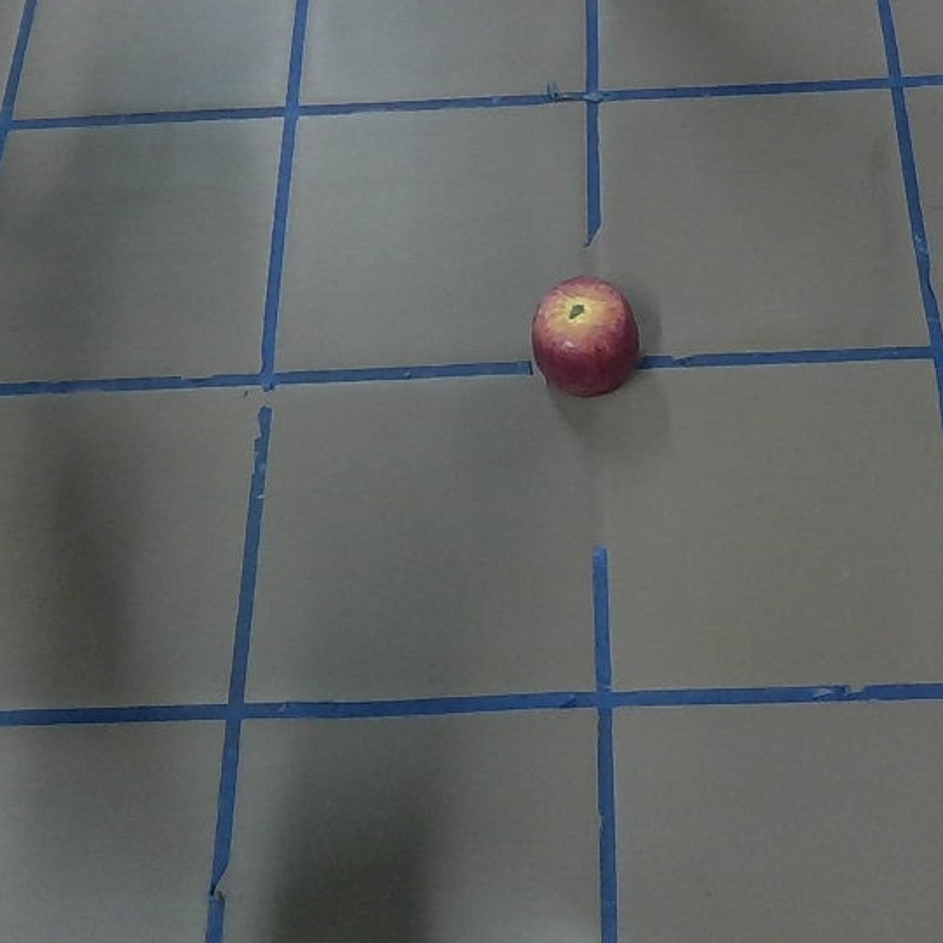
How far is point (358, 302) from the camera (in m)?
0.917
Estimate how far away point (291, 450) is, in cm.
87.0
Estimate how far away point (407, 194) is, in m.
0.952
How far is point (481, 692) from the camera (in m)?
0.791
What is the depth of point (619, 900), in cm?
73.7
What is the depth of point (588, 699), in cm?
78.7
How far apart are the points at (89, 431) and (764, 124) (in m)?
0.560
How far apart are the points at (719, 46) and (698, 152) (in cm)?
10.6
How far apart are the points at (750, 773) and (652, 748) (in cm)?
6.3
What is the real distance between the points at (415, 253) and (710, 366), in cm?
24.3
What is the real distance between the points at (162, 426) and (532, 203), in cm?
32.3
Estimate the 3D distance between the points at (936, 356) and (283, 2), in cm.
61.8
